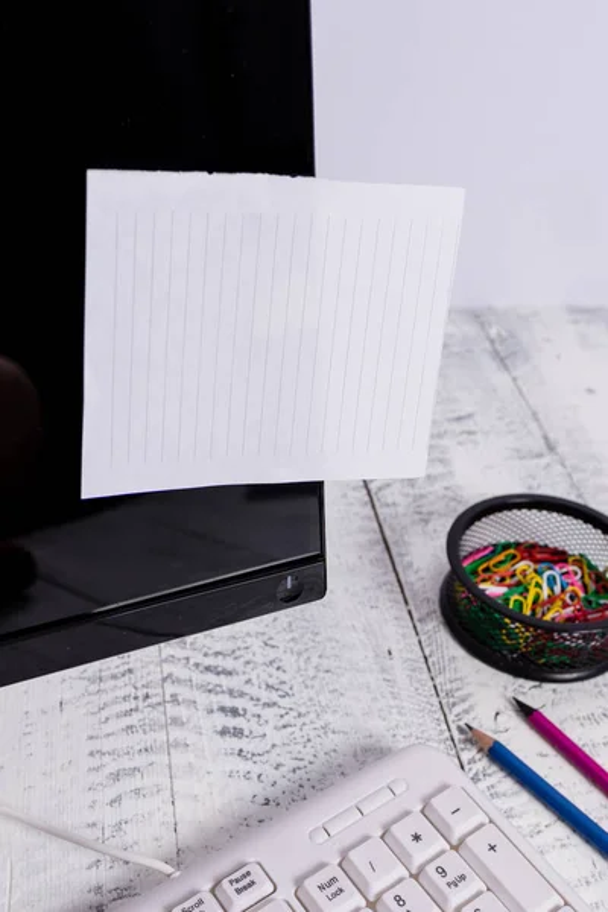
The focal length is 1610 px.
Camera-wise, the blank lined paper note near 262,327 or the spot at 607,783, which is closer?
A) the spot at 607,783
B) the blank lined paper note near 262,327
B

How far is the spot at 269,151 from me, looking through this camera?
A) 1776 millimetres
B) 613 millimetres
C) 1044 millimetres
B

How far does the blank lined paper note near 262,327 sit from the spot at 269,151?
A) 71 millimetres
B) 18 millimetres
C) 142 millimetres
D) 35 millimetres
A

